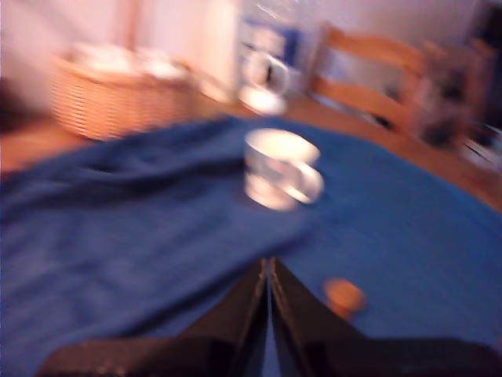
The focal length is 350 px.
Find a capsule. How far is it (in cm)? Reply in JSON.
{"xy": [343, 297], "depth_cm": 32.5}
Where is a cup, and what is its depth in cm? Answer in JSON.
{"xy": [280, 168], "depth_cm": 44.9}
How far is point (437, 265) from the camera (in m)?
0.408
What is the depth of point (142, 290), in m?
0.333
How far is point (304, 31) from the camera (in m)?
0.798
